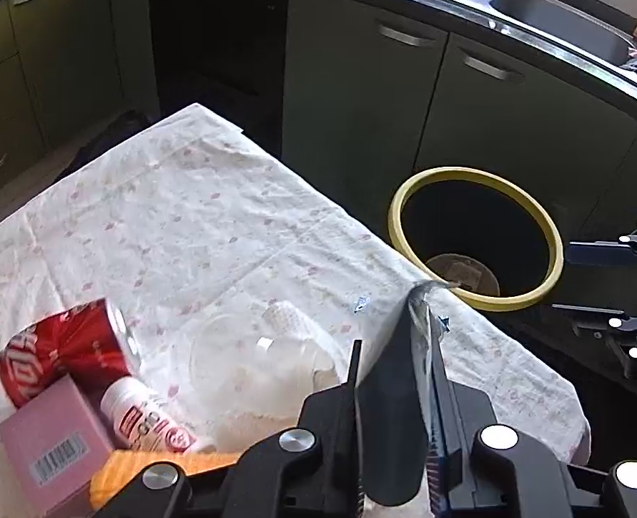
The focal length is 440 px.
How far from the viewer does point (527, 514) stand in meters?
0.052

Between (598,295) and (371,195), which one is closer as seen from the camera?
(598,295)

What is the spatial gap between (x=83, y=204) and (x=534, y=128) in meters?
0.776

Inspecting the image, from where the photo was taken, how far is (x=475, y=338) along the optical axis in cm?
38.2

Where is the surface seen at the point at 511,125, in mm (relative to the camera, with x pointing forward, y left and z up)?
(786, -376, 267)

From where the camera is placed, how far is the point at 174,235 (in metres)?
0.439

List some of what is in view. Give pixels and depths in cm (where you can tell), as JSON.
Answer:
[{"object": "yellow-rimmed black bin", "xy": [475, 236], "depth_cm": 66.2}, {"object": "sink", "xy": [565, 25], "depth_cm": 88.2}, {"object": "flat grey plastic wrapper", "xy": [393, 393]}]

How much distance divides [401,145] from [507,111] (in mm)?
285

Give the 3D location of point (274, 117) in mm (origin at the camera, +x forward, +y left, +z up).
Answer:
(1199, 130, 394)

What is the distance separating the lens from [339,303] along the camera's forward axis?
0.401 metres

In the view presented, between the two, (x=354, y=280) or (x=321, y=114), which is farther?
(x=321, y=114)

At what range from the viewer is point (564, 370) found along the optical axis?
1.085 m

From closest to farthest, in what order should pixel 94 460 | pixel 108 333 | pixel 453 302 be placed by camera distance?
pixel 94 460 → pixel 108 333 → pixel 453 302

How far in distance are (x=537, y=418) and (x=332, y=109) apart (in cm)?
89.8

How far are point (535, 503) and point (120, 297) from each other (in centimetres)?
40.2

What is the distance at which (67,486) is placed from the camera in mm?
231

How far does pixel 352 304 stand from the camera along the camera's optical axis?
0.400 meters

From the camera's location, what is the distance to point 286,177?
499mm
